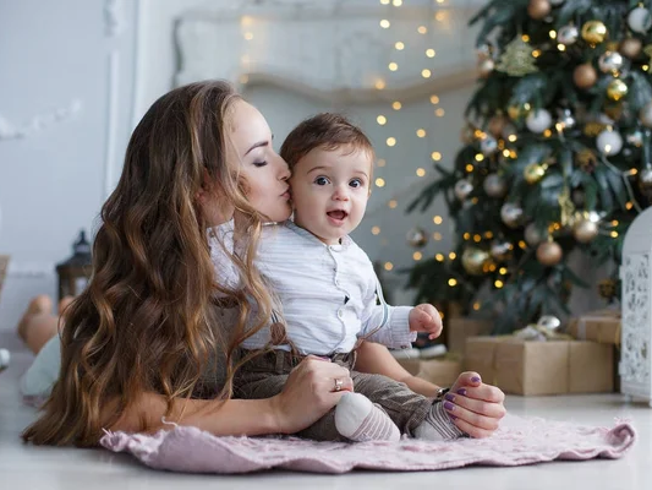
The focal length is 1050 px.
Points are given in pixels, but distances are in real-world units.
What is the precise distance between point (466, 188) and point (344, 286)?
1.64 metres

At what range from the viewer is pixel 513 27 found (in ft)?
10.6

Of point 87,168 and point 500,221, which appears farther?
point 87,168

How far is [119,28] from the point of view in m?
4.24

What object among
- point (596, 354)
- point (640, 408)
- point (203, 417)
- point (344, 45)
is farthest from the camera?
point (344, 45)

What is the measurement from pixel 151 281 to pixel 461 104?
2579 mm

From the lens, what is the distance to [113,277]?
63.3 inches

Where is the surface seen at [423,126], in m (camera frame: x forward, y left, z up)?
(4.00, -0.37, 0.45)

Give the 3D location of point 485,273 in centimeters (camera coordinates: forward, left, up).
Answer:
(331, -50, -9)

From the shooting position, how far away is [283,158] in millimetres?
1741

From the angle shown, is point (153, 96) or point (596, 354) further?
point (153, 96)

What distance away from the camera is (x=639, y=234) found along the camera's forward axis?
247cm

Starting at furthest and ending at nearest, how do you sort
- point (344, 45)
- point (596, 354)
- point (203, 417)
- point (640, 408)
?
point (344, 45) > point (596, 354) > point (640, 408) > point (203, 417)

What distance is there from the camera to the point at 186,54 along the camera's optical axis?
4.11 metres

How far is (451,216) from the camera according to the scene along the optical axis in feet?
11.2

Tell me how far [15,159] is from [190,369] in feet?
9.79

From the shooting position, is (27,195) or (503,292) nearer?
(503,292)

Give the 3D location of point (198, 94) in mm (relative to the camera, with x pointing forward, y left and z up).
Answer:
(1640, 198, 233)

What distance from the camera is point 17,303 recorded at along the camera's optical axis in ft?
14.1

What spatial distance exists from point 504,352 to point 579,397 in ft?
0.76

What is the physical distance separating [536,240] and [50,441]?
179 cm

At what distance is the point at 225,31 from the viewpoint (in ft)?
13.5

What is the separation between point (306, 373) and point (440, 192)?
8.45 ft
